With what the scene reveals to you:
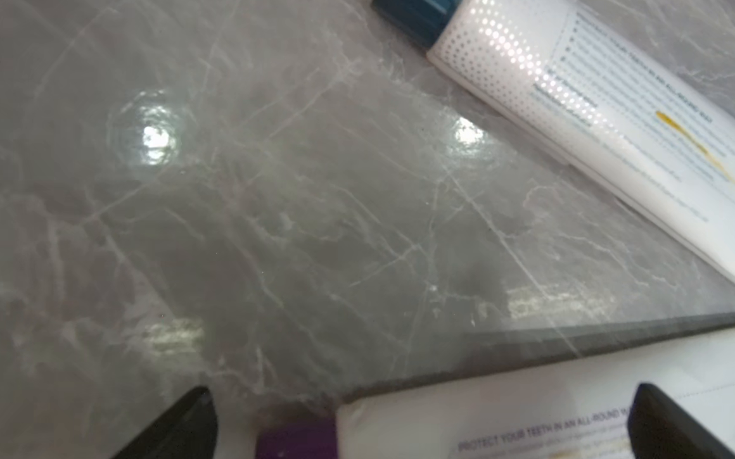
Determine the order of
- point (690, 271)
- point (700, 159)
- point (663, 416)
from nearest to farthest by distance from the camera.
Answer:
point (663, 416)
point (700, 159)
point (690, 271)

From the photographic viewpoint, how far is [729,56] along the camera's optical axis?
0.404 feet

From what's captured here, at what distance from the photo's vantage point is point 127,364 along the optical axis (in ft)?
0.413

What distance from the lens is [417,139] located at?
12.2 cm

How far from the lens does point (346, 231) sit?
0.124 m

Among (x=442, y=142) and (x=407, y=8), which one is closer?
(x=407, y=8)

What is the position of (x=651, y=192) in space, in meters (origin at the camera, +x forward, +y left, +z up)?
(0.109, -0.079, 0.009)

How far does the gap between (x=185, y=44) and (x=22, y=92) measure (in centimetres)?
4.0

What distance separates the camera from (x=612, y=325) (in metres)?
0.131

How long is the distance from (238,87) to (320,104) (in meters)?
0.022

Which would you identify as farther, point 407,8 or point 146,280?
point 146,280

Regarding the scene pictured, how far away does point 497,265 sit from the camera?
12.7 cm

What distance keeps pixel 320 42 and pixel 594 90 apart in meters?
0.075

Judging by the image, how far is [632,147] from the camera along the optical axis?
0.101 metres

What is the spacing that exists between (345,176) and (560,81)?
63 millimetres

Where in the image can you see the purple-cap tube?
(490, 454)

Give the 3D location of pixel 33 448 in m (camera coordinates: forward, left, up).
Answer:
(0.127, 0.082, -0.050)

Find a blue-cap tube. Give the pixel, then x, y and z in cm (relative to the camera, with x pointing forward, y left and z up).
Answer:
[588, 109], at (9.8, -5.6, 2.8)

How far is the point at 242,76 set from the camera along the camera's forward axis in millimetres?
118
